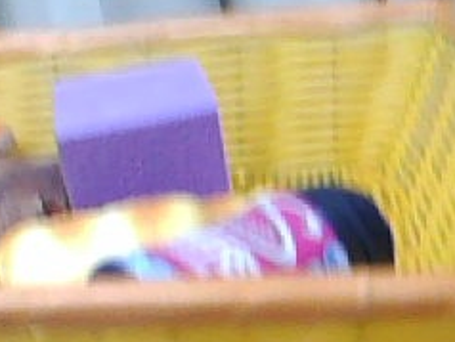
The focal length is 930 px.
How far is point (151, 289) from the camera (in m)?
0.185
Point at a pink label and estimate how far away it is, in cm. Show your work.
Location: (278, 235)
Edge pixels: (172, 242), (330, 229)
Span in the image = √((330 - 172)² + (242 - 229)²) = 159 px
Physical span ≈ 4.3 cm
Distance = focal length · physical span / span in the image = 930 · 4.3 / 159 = 25.2 cm
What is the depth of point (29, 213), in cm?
35.0
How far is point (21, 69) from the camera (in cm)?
44.1
